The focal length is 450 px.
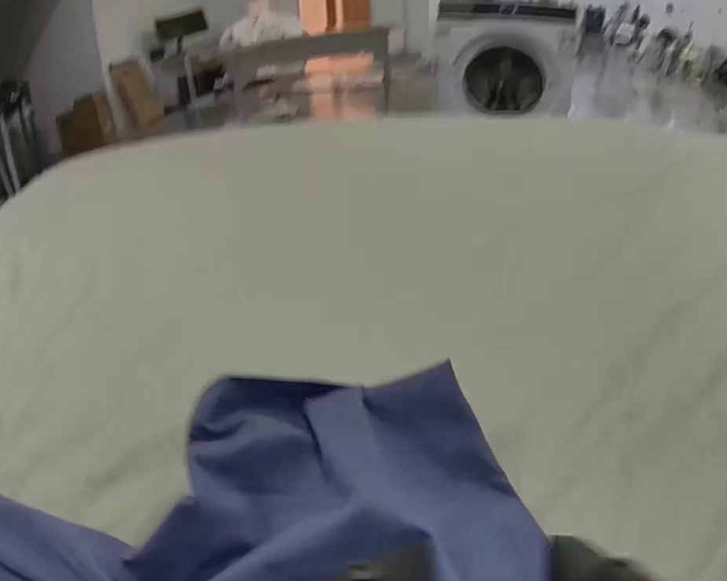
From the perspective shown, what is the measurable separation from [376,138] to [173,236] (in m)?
0.355

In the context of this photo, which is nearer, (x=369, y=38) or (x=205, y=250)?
(x=205, y=250)

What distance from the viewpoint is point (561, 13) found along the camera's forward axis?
1.515 metres

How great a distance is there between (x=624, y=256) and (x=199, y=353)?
1.154ft

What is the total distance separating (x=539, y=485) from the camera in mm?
190

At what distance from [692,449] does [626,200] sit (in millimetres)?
335

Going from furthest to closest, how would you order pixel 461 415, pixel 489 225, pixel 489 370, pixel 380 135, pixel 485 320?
1. pixel 380 135
2. pixel 489 225
3. pixel 485 320
4. pixel 489 370
5. pixel 461 415

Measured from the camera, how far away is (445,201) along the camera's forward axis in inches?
18.27

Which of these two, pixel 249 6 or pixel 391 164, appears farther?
pixel 249 6

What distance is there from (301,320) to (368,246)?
109mm

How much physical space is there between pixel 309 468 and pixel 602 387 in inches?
7.03

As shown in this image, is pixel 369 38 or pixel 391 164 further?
pixel 369 38

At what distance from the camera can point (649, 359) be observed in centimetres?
24.0

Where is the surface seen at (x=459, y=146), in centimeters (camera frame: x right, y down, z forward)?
(12.9, -21.0, 62.2)

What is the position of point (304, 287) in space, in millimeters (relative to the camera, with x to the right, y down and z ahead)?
(-48, -3, 365)

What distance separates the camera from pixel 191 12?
510.5 centimetres

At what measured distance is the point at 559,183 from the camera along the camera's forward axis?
47.9 cm

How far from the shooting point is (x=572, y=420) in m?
0.217

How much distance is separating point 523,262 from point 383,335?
13.6cm

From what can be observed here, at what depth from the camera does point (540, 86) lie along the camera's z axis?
174.7cm

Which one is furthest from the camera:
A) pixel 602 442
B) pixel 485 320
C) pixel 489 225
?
pixel 489 225

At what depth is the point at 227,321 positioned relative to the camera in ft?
1.136

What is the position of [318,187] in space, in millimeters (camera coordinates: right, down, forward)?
(-58, -125, 548)
